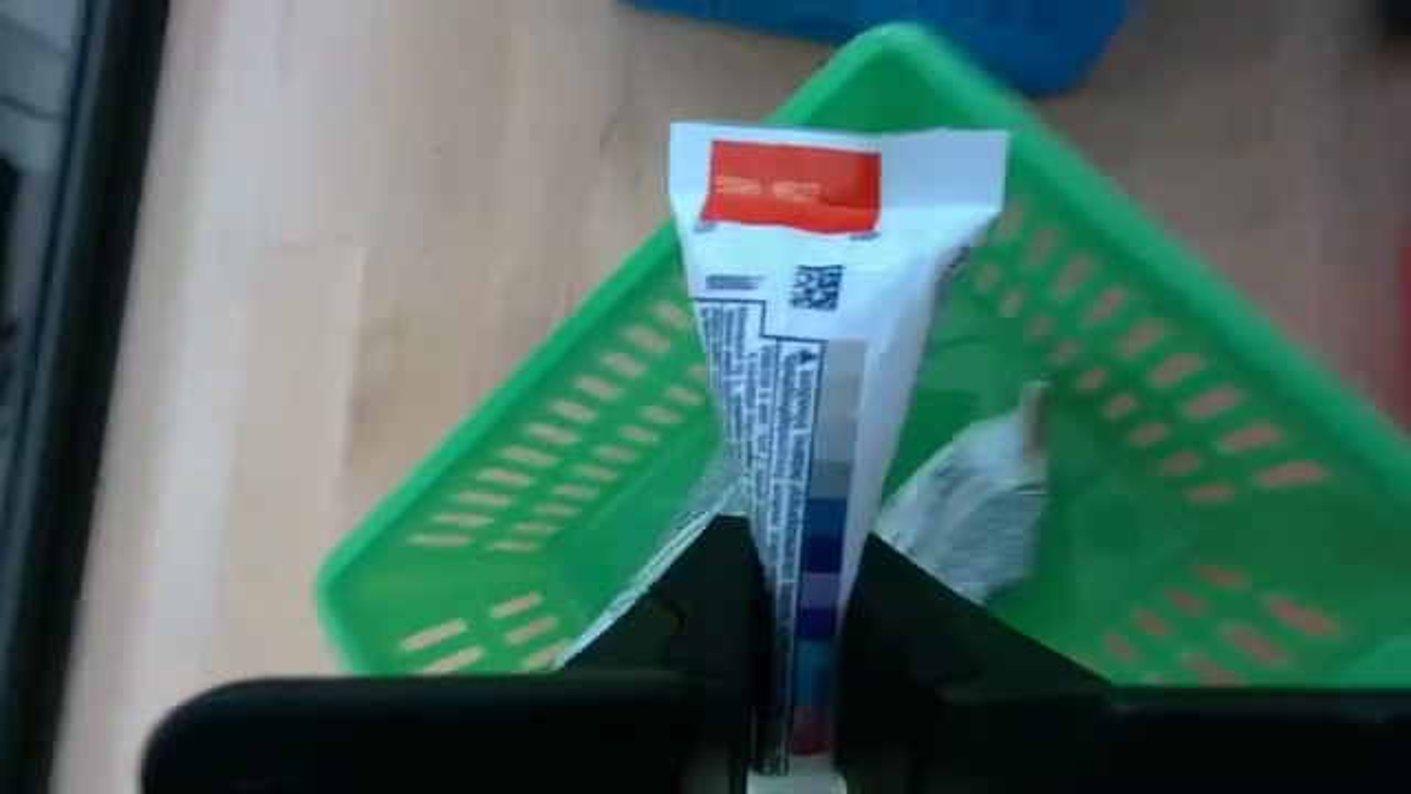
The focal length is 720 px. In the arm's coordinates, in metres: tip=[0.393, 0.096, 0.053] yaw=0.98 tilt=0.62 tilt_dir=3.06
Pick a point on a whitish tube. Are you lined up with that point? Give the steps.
Whitish tube: at (805, 378)
Going straight down, the gripper lands at: (839, 530)
Error right in the picture ≈ 0.013 m (as if seen from straight overhead; perspective puts the point's pixel left of the landing spot)
Error up in the picture ≈ 0.015 m
Picture right, in the arm's axes = (cos(yaw), sin(yaw)) = (cos(0.98), sin(0.98)) = (0.557, 0.830)
Picture up, in the arm's axes = (-sin(yaw), cos(yaw)) = (-0.830, 0.557)
Move = error right × picture right + error up × picture up = 0.013 × (0.557, 0.830) + 0.015 × (-0.830, 0.557) = (-0.005, 0.019) m
Goal = tip + move = (0.393, 0.096) + (-0.005, 0.019) = (0.388, 0.115) m
Length of the move = √((-0.005)² + 0.019²) = 0.01965 m
Lined up (within 0.02 m)? 0.01965 < 0.02, so yes
